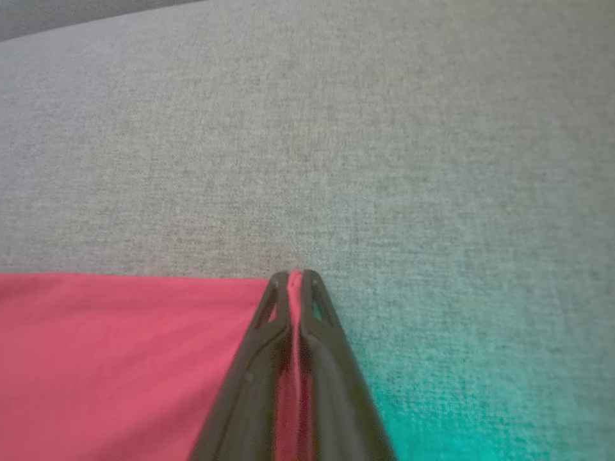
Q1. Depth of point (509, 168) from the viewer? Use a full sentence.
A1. The range from the camera to point (509, 168) is 0.109 m.

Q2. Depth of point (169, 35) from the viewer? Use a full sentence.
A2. The range from the camera to point (169, 35) is 0.176 m.

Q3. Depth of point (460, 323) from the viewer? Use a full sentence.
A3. The range from the camera to point (460, 323) is 0.090 m.

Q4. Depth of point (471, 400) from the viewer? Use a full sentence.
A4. The range from the camera to point (471, 400) is 0.082 m.

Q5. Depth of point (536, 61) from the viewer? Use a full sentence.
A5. The range from the camera to point (536, 61) is 0.130 m.

